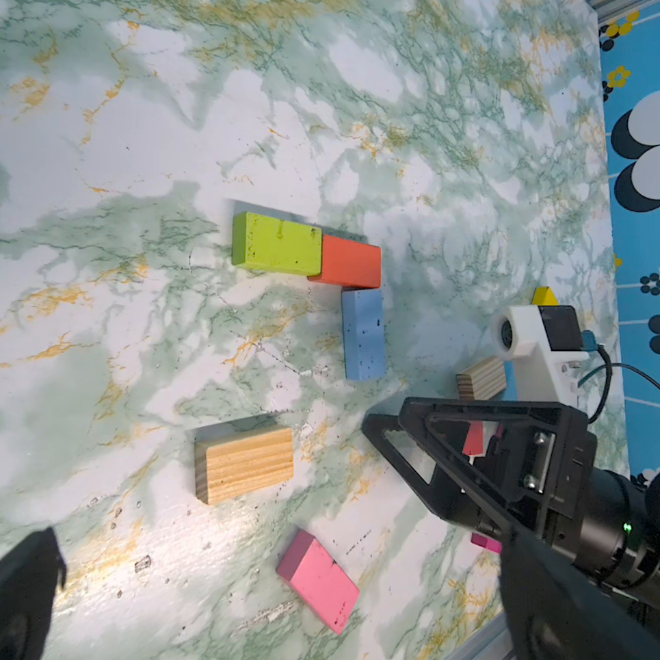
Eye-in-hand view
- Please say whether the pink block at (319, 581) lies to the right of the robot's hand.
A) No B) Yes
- B)
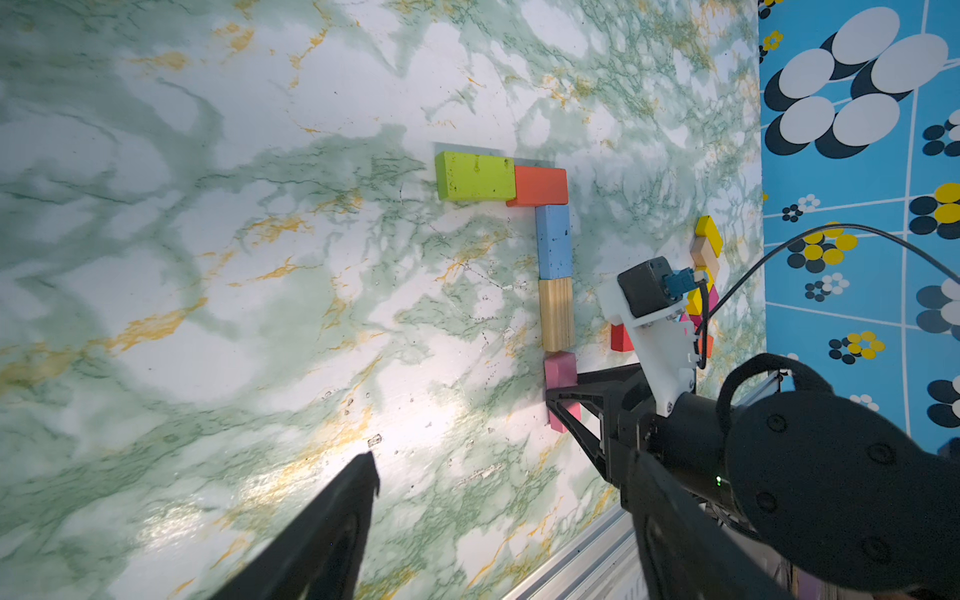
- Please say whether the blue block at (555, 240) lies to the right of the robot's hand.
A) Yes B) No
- A)
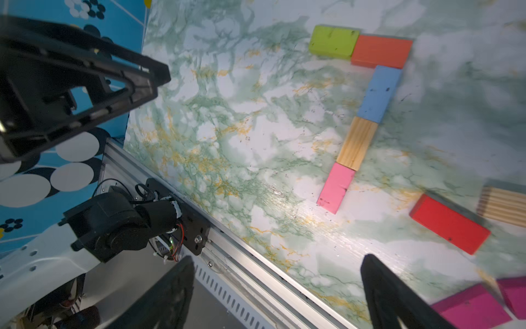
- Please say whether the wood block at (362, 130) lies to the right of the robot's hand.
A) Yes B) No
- A)
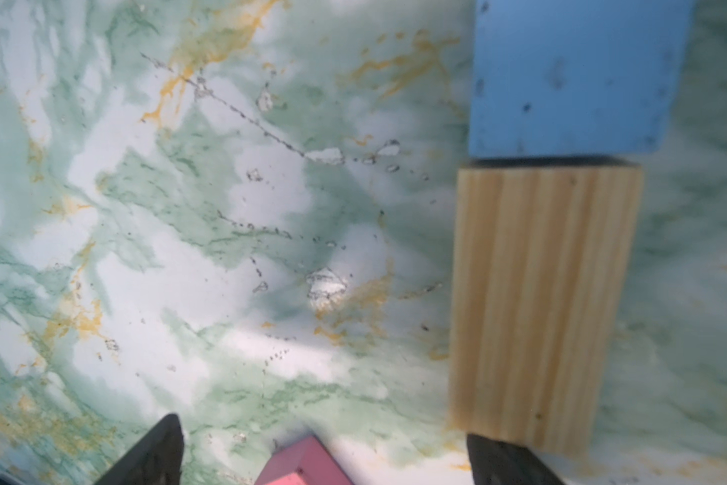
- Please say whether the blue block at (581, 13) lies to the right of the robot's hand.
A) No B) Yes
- B)
